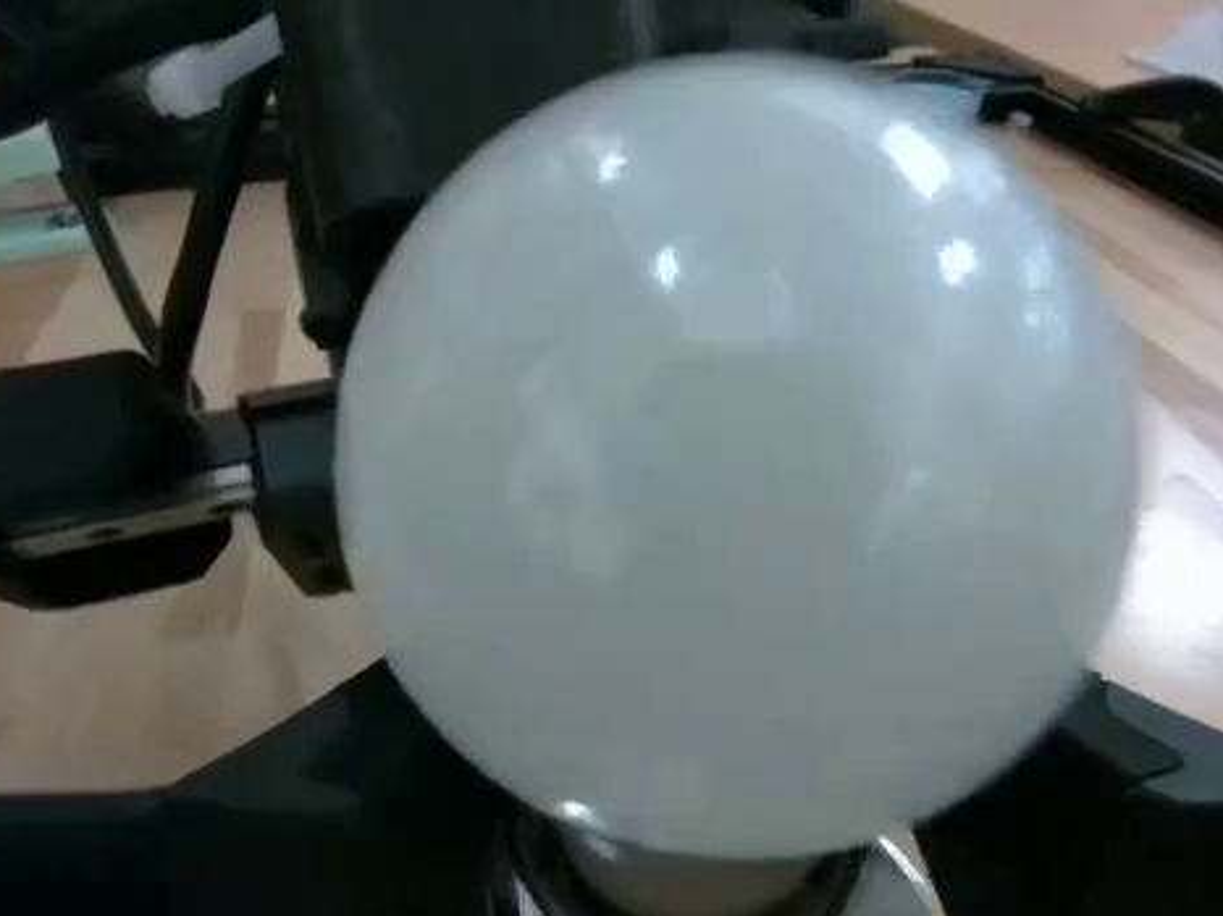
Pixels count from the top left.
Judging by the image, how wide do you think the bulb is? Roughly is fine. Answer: roughly 59 millimeters
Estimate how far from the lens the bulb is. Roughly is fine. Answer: roughly 56 millimeters
